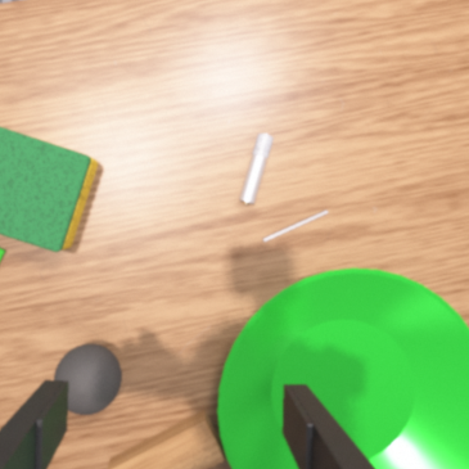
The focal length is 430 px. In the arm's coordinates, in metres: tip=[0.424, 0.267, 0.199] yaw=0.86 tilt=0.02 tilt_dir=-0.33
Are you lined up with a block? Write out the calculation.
Block: at (165, 460)
Going straight down, the gripper lands at: (177, 308)
Gap right in the picture ≈ -0.005 m
Gap up in the picture ≈ -0.090 m
Picture right, in the arm's axes = (cos(yaw), sin(yaw)) = (cos(0.86), sin(0.86)) = (0.652, 0.758)
Picture up, in the arm's axes = (-sin(yaw), cos(yaw)) = (-0.758, 0.652)
Move = gap right · picture right + gap up · picture up = -0.005 · (0.652, 0.758) + (-0.090) · (-0.758, 0.652) = (0.065, -0.062) m
New position = tip + move = (0.424, 0.267) + (0.065, -0.062) = (0.489, 0.205) m
Distance to move = √(0.065² + (-0.062)²) = 0.090 m
Lined up (within 0.02 m)? 0.090 ≥ 0.02, so no
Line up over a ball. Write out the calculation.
Ball: at (90, 378)
Going straight down, the gripper lands at: (177, 308)
Gap right in the picture ≈ -0.047 m
Gap up in the picture ≈ -0.031 m
Picture right, in the arm's axes = (cos(yaw), sin(yaw)) = (cos(0.86), sin(0.86)) = (0.652, 0.758)
Picture up, in the arm's axes = (-sin(yaw), cos(yaw)) = (-0.758, 0.652)
Move = gap right · picture right + gap up · picture up = -0.047 · (0.652, 0.758) + (-0.031) · (-0.758, 0.652) = (-0.007, -0.056) m
New position = tip + move = (0.424, 0.267) + (-0.007, -0.056) = (0.417, 0.211) m
Distance to move = √((-0.007)² + (-0.056)²) = 0.056 m
Lined up before the move (within 0.02 m)? 0.056 ≥ 0.02, so no
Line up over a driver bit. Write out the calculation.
Driver bit: at (294, 225)
Going straight down, the gripper lands at: (177, 308)
Gap right in the picture ≈ 0.074 m
Gap up in the picture ≈ 0.055 m
Picture right, in the arm's axes = (cos(yaw), sin(yaw)) = (cos(0.86), sin(0.86)) = (0.652, 0.758)
Picture up, in the arm's axes = (-sin(yaw), cos(yaw)) = (-0.758, 0.652)
Move = gap right · picture right + gap up · picture up = 0.074 · (0.652, 0.758) + 0.055 · (-0.758, 0.652) = (0.007, 0.092) m
New position = tip + move = (0.424, 0.267) + (0.007, 0.092) = (0.431, 0.359) m
Distance to move = √(0.007² + 0.092²) = 0.092 m
Lined up before the move (within 0.02 m)? 0.092 ≥ 0.02, so no
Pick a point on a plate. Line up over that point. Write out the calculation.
Plate: at (366, 379)
Going straight down, the gripper lands at: (177, 308)
Gap right in the picture ≈ 0.124 m
Gap up in the picture ≈ -0.043 m
Picture right, in the arm's axes = (cos(yaw), sin(yaw)) = (cos(0.86), sin(0.86)) = (0.652, 0.758)
Picture up, in the arm's axes = (-sin(yaw), cos(yaw)) = (-0.758, 0.652)
Move = gap right · picture right + gap up · picture up = 0.124 · (0.652, 0.758) + (-0.043) · (-0.758, 0.652) = (0.113, 0.066) m
New position = tip + move = (0.424, 0.267) + (0.113, 0.066) = (0.537, 0.333) m
Distance to move = √(0.113² + 0.066²) = 0.131 m
Lined up before the move (within 0.02 m)? 0.131 ≥ 0.02, so no
